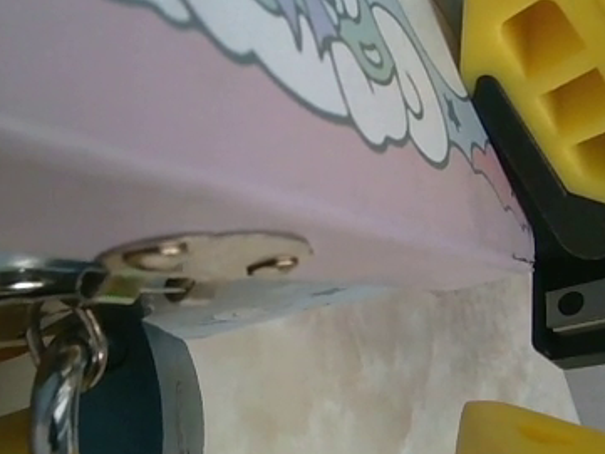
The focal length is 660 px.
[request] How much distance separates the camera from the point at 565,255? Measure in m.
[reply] 0.152 meters
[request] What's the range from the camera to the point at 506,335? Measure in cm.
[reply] 37.5 centimeters
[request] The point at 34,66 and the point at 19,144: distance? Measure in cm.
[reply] 0.4 centimeters
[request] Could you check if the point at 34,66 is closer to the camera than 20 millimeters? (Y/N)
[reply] N
